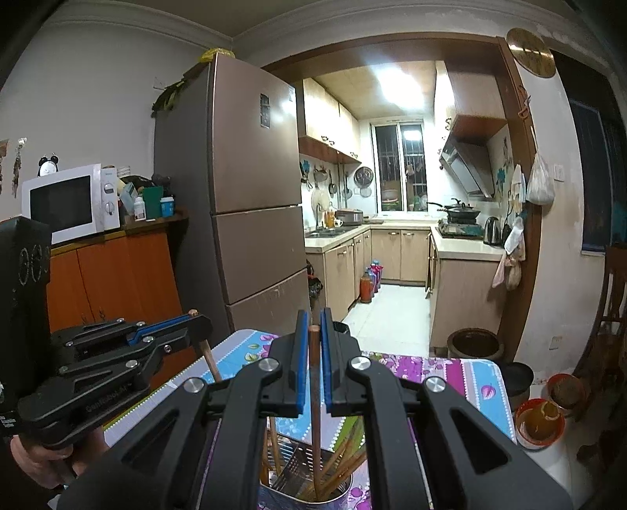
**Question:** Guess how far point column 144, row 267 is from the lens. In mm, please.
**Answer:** 763 mm

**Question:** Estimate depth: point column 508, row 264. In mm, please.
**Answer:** 1002 mm

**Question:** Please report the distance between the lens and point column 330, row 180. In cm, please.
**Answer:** 308.0 cm

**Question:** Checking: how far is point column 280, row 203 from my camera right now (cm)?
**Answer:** 108.4 cm

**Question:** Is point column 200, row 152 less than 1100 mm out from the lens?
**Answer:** yes

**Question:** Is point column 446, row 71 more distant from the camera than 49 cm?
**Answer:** yes

